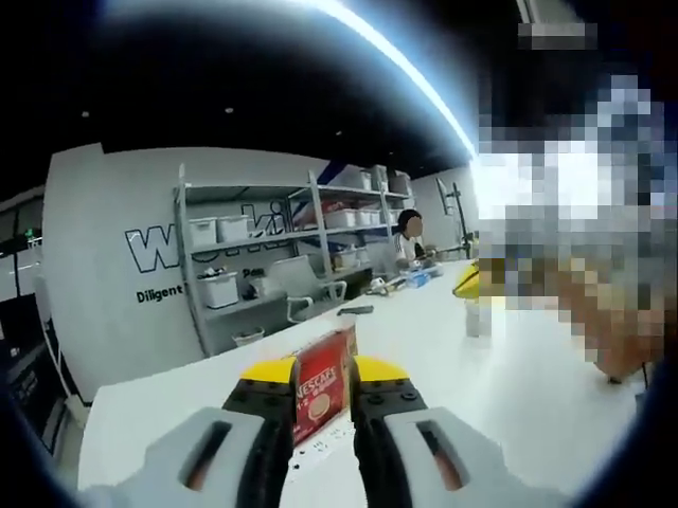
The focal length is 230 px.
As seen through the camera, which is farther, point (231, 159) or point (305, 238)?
point (305, 238)

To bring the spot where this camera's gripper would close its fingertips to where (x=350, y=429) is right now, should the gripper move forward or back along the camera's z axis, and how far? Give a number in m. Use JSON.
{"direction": "forward", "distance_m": 0.187}

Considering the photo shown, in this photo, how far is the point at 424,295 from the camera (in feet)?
3.411

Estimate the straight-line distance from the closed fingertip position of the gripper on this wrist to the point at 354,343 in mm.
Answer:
326

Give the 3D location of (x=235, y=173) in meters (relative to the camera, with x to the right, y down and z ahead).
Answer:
(-1.211, -1.064, 2.516)

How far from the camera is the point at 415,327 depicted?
0.707 m

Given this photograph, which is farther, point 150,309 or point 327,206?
point 327,206

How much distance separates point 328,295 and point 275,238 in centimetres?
83.1

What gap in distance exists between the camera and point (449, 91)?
2.038 meters

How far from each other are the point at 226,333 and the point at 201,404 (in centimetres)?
208.6

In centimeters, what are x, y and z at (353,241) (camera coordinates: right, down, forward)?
(38.7, -25.7, 385.9)

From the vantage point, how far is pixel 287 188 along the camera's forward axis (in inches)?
97.39

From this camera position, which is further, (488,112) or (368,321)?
(488,112)

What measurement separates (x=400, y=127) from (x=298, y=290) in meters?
2.897

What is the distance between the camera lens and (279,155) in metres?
3.025

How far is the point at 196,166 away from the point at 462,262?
296.2cm

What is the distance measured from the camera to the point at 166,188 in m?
1.879

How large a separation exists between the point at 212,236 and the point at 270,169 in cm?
156.0

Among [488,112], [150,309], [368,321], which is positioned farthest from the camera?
[488,112]

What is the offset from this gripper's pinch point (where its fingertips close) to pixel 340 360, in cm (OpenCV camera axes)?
(2.1, 14.3, 26.1)

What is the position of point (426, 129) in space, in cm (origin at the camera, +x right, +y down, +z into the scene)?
(162.7, -216.4, 309.9)

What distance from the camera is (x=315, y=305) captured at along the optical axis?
212.0 centimetres

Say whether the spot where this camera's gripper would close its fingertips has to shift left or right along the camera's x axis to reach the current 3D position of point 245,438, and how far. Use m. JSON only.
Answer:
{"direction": "left", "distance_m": 0.022}

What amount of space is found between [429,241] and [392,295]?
15.661 feet

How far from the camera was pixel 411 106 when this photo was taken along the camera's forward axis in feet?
7.882

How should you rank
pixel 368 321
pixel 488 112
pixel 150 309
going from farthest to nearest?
pixel 488 112 → pixel 150 309 → pixel 368 321

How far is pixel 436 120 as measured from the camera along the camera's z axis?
2.794 m
